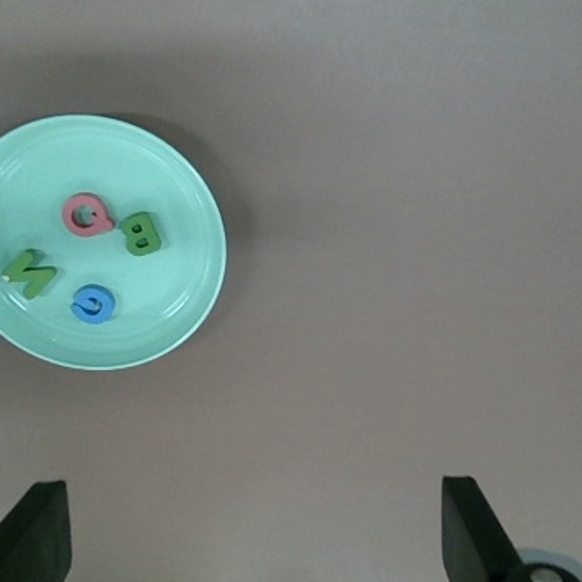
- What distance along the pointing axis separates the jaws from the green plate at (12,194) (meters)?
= 0.313
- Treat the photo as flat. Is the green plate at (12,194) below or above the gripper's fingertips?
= above
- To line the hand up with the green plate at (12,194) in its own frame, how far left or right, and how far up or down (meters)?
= left: 0.197 / up: 0.071
